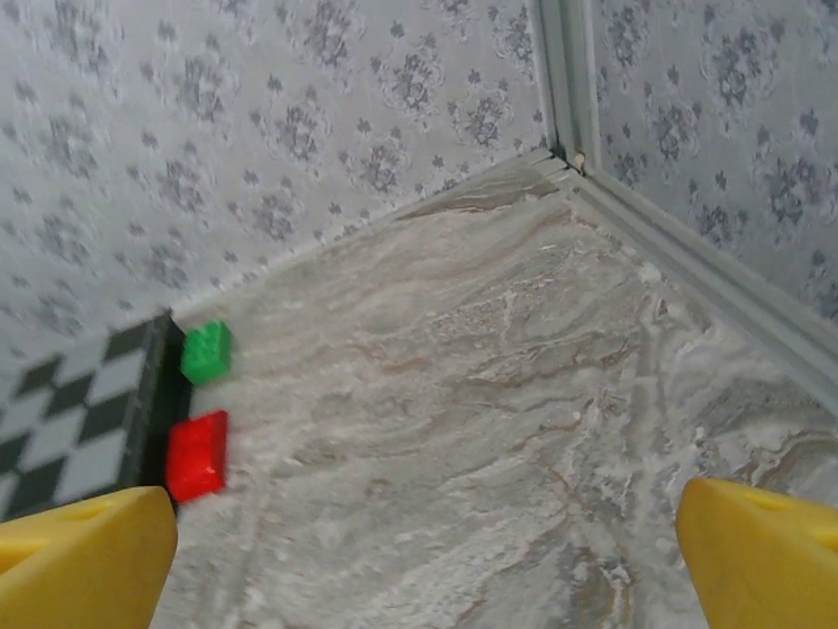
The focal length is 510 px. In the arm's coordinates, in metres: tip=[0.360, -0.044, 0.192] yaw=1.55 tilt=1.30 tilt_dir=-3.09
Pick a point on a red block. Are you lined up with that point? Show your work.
Red block: pixel (197, 457)
Going straight down, the gripper lands: below the picture
Error right in the picture ~ -0.200 m
Error up in the picture ~ 0.144 m
Picture right, in the arm's axes = (cos(yaw), sin(yaw)) = (cos(1.55), sin(1.55)) = (0.021, 1.000)
Picture up, in the arm's axes = (-sin(yaw), cos(yaw)) = (-1.000, 0.021)
Move = error right * picture right + error up * picture up = -0.200 * (0.021, 1.000) + 0.144 * (-1.000, 0.021) = (-0.148, -0.197) m
Goal = tip + move = (0.360, -0.044) + (-0.148, -0.197) = (0.212, -0.241) m
Distance to move = sqrt((-0.148)**2 + (-0.197)**2) = 0.246 m
Lined up (within 0.02 m)? 0.246 >= 0.02, so no
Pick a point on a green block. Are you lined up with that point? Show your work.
Green block: pixel (207, 346)
Going straight down, the gripper lands: below the picture
Error right in the picture ~ -0.225 m
Error up in the picture ~ 0.251 m
Picture right, in the arm's axes = (cos(yaw), sin(yaw)) = (cos(1.55), sin(1.55)) = (0.021, 1.000)
Picture up, in the arm's axes = (-sin(yaw), cos(yaw)) = (-1.000, 0.021)
Move = error right * picture right + error up * picture up = -0.225 * (0.021, 1.000) + 0.251 * (-1.000, 0.021) = (-0.256, -0.220) m
Goal = tip + move = (0.360, -0.044) + (-0.256, -0.220) = (0.104, -0.264) m
Distance to move = sqrt((-0.256)**2 + (-0.220)**2) = 0.338 m
Lined up (within 0.02 m)? 0.338 >= 0.02, so no
